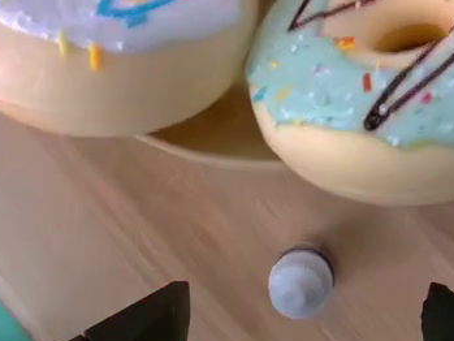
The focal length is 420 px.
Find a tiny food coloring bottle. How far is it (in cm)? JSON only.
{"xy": [299, 281], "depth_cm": 10.7}
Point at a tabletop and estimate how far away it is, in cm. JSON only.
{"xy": [245, 229], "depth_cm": 14.8}
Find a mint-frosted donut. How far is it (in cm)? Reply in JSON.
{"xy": [436, 85], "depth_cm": 7.8}
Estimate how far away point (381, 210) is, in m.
0.141
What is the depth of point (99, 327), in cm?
7.6
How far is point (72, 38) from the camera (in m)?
0.085
